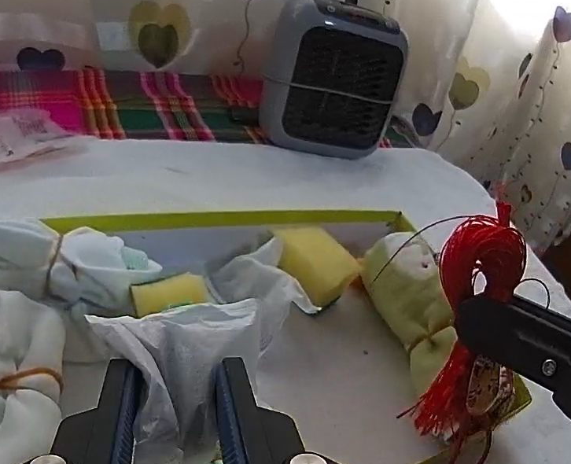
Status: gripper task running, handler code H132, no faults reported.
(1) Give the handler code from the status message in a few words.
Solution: Handler code H132
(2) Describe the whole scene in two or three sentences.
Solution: A shallow box with a yellow-green rim sits on a white surface, holding bundled cloths, yellow sponge-like blocks and a white pouch near the dark gripper jaws. A red tasselled ornament hangs at the right side. Behind the box are a grey device with a dark grille, a plaid cloth and curtains with heart patterns.
(3) What depth would a depth sensor at the camera report for the point at (46, 360) in cm? Digits only.
Solution: 15.3
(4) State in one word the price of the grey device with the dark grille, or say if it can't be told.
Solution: Unknown
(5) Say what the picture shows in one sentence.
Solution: The picture shows a gripper at a white pouch in an open box of cloth bundles and yellow blocks, with a grey grilled device behind it.
